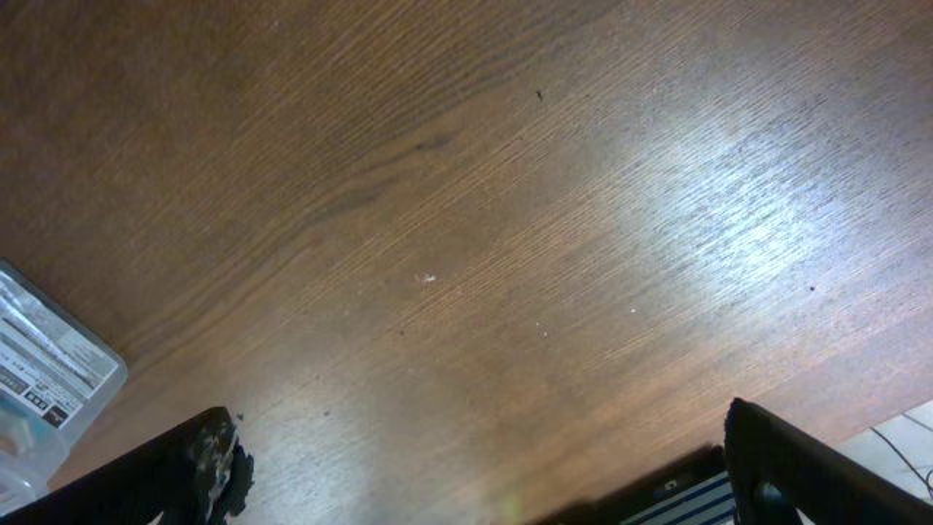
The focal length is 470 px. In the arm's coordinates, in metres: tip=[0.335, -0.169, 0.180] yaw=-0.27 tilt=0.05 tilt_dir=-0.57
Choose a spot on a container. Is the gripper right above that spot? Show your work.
Container: pixel (63, 371)
Where the gripper would land: (449, 179)
Offset right in the picture ≈ -0.220 m
Offset up in the picture ≈ -0.099 m
Picture right, in the arm's axes = (cos(yaw), sin(yaw)) = (cos(-0.27), sin(-0.27)) = (0.964, -0.267)
Picture up, in the arm's axes = (-sin(yaw), cos(yaw)) = (0.267, 0.964)
Move = offset right × picture right + offset up × picture up = -0.220 × (0.964, -0.267) + (-0.099) × (0.267, 0.964) = (-0.239, -0.037) m
Target = tip + move = (0.335, -0.169) + (-0.239, -0.037) = (0.096, -0.206) m
Distance to move = √((-0.239)² + (-0.037)²) = 0.242 m
Lined up (within 0.02 m)? 0.242 ≥ 0.02, so no
